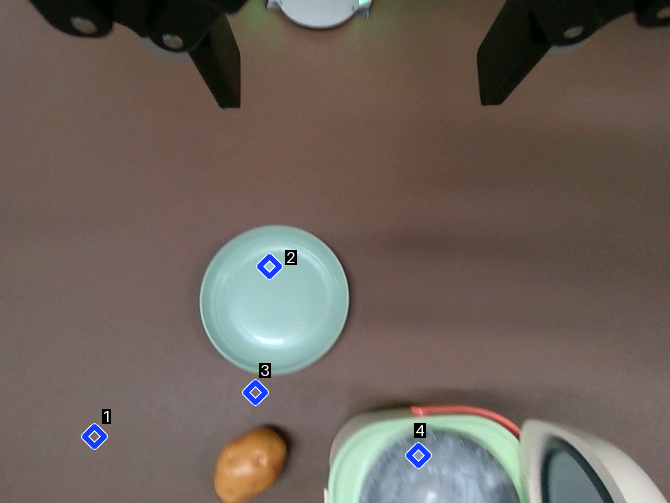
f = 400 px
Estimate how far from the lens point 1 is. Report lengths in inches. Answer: 20.1 inches
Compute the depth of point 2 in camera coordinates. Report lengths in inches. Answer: 22.4 inches
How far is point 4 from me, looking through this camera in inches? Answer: 13.8 inches
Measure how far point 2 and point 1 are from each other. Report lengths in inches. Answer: 12.2 inches
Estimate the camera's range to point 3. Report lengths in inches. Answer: 20.9 inches
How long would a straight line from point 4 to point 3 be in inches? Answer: 9.9 inches
